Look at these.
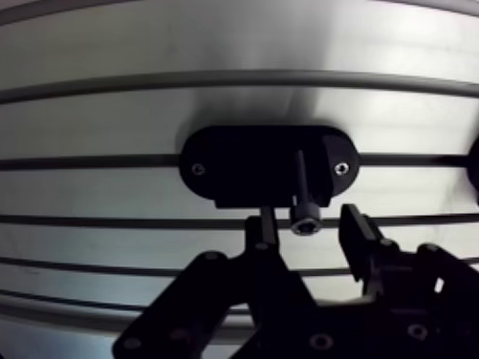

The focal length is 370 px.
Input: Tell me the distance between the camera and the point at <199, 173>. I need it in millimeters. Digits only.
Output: 207
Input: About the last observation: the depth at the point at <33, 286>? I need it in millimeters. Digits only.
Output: 294
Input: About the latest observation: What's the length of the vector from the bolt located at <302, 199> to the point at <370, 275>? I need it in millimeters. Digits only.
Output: 59
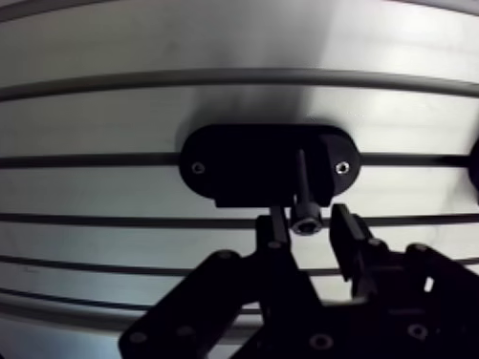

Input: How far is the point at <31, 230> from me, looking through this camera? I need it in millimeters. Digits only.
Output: 253
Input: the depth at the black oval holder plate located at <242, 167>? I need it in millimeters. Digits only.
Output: 197
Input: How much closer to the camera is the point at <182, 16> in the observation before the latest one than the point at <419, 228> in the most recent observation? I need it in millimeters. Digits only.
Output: 74
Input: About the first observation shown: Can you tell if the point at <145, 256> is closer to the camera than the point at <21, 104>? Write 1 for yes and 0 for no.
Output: 0
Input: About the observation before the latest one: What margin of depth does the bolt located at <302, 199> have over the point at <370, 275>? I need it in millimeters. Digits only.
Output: 50
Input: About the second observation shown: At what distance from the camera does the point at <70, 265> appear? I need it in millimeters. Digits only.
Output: 278
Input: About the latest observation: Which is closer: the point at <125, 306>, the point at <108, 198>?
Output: point at <108, 198>
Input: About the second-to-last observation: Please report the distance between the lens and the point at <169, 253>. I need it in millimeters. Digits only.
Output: 260
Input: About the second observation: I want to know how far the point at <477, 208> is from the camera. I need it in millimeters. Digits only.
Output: 232
